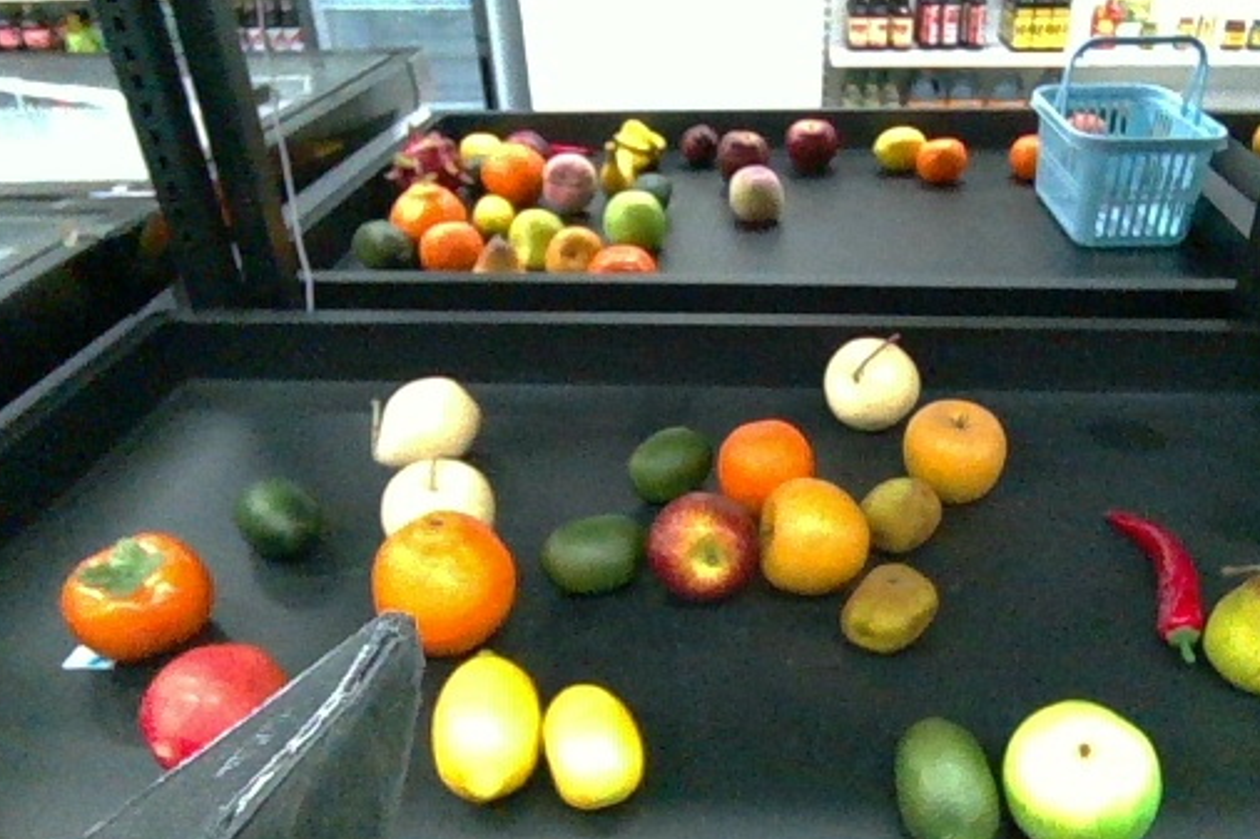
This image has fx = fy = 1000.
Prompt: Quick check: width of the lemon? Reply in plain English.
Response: To fit around the lemon, the fingers should spread 0.059 metres.

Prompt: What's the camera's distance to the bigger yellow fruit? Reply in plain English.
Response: From the viewpoint of this photo, the bigger yellow fruit is 0.581 metres away.

